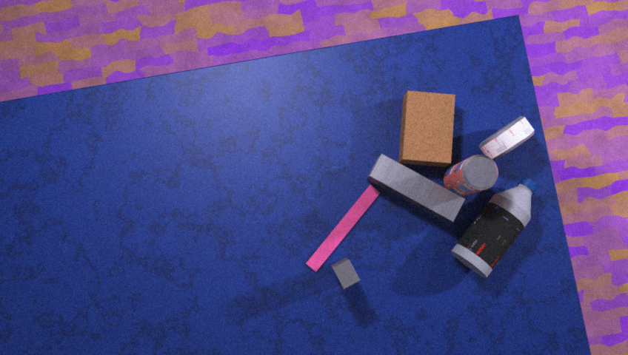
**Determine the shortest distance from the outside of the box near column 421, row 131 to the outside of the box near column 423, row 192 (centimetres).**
~0.8 cm

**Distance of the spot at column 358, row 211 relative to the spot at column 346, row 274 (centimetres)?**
~13.4 cm

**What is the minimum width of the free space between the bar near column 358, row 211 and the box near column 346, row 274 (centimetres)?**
~1.2 cm

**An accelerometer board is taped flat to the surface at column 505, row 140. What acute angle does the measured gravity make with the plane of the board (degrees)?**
~66 deg

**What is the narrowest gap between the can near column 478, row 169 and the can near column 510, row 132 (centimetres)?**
~2.4 cm

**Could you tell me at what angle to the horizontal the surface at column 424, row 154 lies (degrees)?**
~0 deg

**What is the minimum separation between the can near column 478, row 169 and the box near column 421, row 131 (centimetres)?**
~0.6 cm

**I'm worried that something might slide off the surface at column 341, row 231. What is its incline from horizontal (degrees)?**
~0 deg

